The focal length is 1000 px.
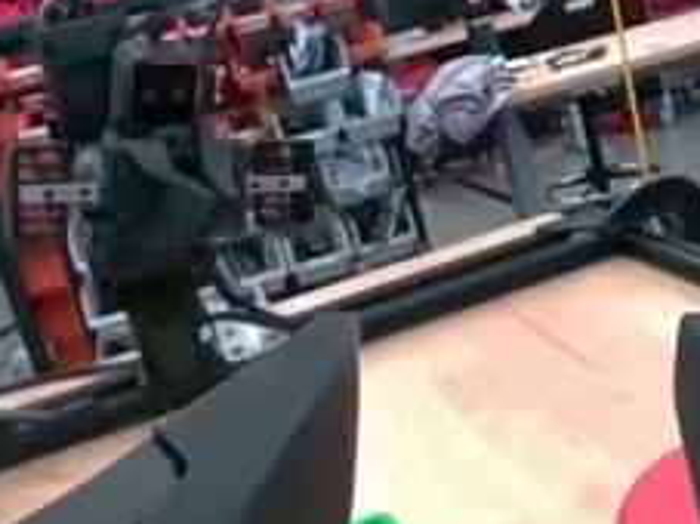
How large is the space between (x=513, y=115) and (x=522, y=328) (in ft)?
6.719

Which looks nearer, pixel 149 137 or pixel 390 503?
pixel 390 503

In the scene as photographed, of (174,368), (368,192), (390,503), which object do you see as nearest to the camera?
(390,503)

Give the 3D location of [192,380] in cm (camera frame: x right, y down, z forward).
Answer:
(-11.5, 8.6, 75.7)

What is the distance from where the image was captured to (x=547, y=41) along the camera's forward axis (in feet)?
10.740

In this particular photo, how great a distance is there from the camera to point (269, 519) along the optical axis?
7.1 centimetres

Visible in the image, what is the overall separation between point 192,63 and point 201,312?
0.232 meters

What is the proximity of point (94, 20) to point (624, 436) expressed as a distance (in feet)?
1.321

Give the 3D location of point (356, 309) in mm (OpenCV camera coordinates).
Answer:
(7, 38, 824)

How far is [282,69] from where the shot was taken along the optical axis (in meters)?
2.284

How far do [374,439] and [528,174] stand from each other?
7.447 ft

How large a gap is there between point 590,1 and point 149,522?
11.159ft

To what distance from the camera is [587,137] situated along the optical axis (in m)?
3.605

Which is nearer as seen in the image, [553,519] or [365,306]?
[553,519]

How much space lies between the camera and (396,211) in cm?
244.4

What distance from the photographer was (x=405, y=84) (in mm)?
2664

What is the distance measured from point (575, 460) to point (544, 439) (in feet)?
0.109

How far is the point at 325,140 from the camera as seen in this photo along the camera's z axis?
2290 millimetres

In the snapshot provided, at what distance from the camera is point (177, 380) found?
2.477 ft

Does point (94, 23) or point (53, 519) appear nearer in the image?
point (53, 519)

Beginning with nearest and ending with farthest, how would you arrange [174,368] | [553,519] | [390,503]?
[553,519]
[390,503]
[174,368]

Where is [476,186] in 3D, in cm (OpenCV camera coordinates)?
(51.6, -30.8, 399.4)

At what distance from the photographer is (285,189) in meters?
0.627
